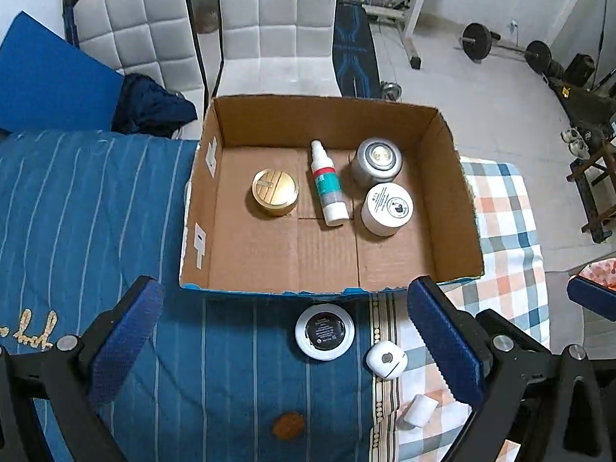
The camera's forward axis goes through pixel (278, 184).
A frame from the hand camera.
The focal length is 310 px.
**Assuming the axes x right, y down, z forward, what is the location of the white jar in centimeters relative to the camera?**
(14.3, 2.7, 40.1)

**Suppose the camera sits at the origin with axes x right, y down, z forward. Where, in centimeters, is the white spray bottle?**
(6.3, 0.2, 42.7)

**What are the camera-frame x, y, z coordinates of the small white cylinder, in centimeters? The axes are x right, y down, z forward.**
(18.0, 29.3, 29.6)

